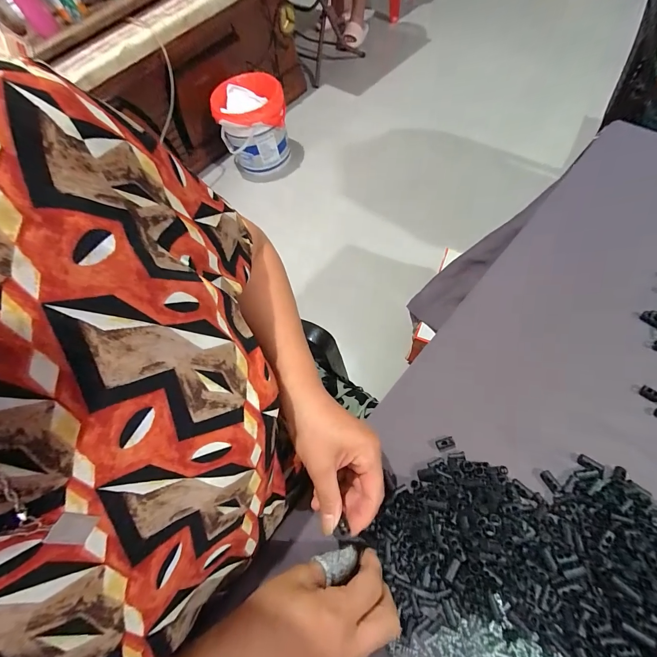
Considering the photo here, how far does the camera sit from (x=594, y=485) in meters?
0.293

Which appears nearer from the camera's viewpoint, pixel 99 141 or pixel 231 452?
pixel 99 141

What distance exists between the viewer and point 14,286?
0.148 meters

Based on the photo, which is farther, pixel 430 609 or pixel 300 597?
pixel 430 609

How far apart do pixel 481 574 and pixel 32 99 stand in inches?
17.39

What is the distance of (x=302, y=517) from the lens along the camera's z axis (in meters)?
0.321

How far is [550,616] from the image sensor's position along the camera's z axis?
0.861 feet

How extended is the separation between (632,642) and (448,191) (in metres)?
1.590

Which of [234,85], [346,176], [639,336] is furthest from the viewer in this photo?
[346,176]

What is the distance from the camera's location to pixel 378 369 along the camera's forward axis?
0.824m

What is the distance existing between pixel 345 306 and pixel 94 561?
2.664 ft

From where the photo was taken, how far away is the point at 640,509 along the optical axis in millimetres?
278

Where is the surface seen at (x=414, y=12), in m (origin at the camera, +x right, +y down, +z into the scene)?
(0.547, -1.998, 2.010)

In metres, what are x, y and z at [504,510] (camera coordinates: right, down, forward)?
(0.159, 0.164, 0.287)

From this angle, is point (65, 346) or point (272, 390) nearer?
point (65, 346)

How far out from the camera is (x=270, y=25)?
135.8 centimetres

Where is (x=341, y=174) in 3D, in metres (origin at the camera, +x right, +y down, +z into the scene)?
(0.068, -0.806, 1.661)

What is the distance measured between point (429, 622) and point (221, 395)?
0.880ft

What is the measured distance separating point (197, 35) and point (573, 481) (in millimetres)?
1776

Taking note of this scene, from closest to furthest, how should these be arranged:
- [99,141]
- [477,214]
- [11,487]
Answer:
[11,487]
[99,141]
[477,214]

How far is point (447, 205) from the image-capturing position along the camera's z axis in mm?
1545

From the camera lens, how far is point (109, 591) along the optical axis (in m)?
0.190

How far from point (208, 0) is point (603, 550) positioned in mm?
1805
